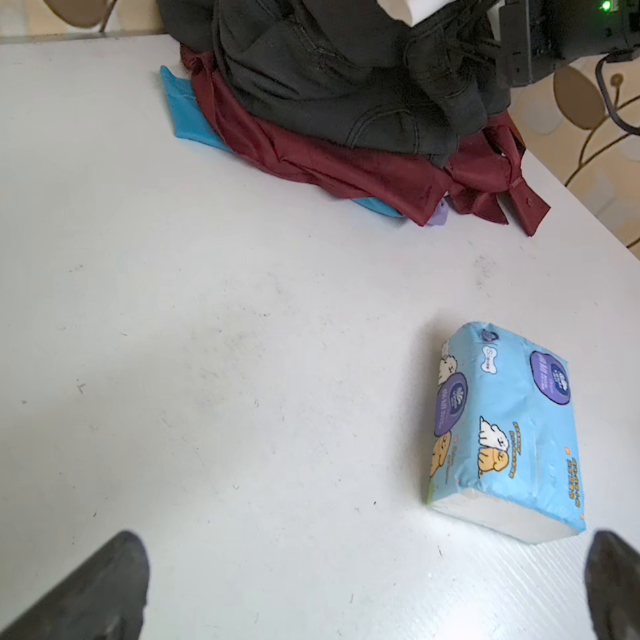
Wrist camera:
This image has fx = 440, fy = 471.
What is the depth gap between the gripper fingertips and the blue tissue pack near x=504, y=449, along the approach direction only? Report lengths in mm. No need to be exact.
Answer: Roughly 165 millimetres.
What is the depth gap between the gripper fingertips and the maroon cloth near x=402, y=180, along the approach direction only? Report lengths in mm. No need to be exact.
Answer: Roughly 421 millimetres.
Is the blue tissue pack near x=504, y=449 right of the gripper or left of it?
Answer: Right.
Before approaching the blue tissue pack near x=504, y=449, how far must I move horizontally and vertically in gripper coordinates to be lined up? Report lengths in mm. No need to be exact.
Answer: 94 millimetres right, then 131 millimetres down.
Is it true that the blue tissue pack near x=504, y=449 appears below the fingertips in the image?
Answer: No.
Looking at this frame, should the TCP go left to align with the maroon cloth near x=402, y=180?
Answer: No.
